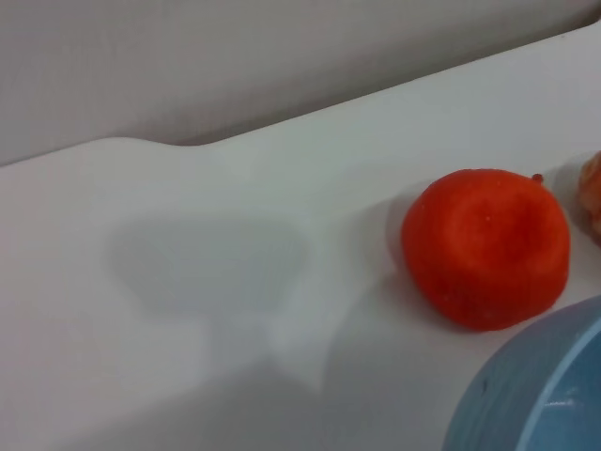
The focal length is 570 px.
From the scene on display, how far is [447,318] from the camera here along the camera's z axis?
0.307 metres

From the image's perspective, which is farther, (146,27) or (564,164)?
(564,164)

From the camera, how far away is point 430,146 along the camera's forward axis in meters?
0.355

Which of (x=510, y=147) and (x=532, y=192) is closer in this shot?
(x=532, y=192)

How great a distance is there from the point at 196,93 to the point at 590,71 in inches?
10.56

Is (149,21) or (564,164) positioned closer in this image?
(149,21)

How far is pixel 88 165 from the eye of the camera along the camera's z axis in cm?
32.2

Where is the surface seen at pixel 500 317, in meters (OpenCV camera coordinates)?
(0.098, 0.042, 0.273)

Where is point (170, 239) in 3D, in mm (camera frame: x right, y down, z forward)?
(-67, 6, 309)

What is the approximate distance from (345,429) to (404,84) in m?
0.220

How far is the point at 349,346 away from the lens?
0.967 ft

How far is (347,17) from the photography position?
33.3 cm

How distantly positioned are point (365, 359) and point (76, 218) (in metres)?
0.170

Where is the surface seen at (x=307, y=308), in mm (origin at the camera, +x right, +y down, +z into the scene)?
(7, 43, 301)

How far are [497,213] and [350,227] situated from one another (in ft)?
0.265

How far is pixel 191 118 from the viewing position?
0.351 meters

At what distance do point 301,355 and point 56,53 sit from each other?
18.7 cm

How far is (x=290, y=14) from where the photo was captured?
1.019 ft

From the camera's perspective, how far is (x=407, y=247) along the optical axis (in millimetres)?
295

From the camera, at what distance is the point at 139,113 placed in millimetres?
328

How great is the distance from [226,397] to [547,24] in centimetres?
36.1
